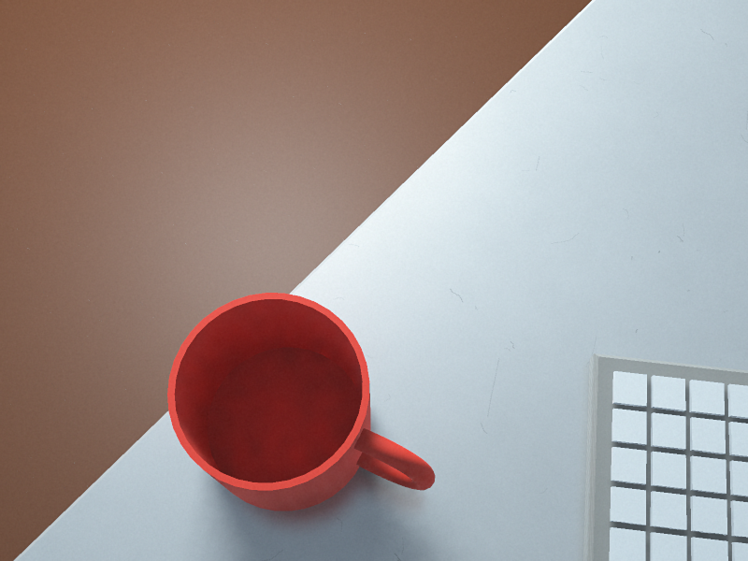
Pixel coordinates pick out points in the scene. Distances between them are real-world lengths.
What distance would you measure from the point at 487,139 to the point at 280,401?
7.51 inches

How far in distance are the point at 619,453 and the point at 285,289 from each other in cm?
88.6

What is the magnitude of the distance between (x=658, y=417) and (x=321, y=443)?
6.57 inches

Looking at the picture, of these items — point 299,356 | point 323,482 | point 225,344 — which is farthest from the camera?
point 299,356

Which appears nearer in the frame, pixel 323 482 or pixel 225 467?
pixel 323 482

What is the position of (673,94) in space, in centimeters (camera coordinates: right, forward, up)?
(17.6, 51.3, 10.9)

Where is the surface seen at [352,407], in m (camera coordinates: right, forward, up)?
(-0.011, 0.444, -0.064)

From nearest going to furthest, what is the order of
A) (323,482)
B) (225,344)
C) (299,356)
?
(323,482)
(225,344)
(299,356)

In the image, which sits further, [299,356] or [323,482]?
[299,356]

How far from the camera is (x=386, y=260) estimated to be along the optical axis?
18.78 inches

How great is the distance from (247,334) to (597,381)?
176 mm

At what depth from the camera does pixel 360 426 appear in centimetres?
36.5

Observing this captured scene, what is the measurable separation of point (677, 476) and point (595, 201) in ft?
0.513

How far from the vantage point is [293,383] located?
0.449m

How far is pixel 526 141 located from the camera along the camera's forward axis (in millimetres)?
503

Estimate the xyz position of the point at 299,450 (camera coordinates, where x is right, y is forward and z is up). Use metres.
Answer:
(-0.037, 0.437, -0.085)

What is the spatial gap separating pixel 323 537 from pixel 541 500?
0.109m

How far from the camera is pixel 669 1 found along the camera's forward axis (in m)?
0.537

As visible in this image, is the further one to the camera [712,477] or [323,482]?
[712,477]

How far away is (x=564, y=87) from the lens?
20.29 inches

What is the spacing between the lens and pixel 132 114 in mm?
1375

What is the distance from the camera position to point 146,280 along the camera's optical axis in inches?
50.25

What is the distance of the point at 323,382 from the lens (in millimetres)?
449
